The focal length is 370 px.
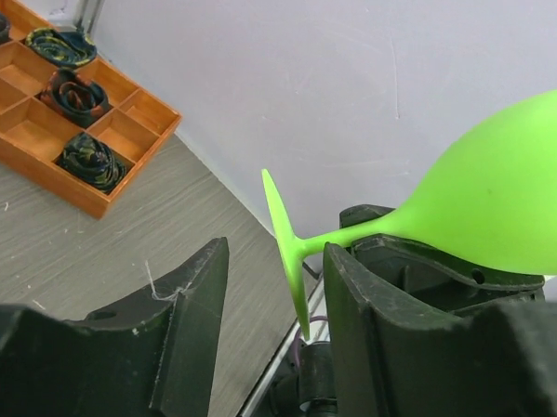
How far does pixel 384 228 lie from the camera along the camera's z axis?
154 millimetres

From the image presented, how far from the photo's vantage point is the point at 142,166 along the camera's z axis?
0.566 m

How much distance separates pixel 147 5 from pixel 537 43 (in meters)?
0.648

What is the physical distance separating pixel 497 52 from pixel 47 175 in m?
0.624

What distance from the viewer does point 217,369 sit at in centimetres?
49.0

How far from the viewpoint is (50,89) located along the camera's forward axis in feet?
1.639

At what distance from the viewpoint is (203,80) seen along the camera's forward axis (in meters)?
0.701

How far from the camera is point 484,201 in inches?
5.39

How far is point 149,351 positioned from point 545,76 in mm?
597

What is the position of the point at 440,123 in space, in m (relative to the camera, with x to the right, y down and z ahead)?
(0.251, -0.131, 0.559)

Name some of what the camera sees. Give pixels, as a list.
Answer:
- foot disc (285, 253)

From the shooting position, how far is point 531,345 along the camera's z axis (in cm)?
3.4

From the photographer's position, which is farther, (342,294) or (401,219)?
(401,219)

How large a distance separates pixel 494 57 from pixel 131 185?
0.564 metres

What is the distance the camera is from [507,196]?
0.133 metres

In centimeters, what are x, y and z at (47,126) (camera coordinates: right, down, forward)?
(-33.8, -12.0, 52.8)

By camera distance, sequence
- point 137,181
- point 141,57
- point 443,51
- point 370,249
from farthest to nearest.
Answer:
point 141,57, point 137,181, point 443,51, point 370,249

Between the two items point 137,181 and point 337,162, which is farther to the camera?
point 337,162
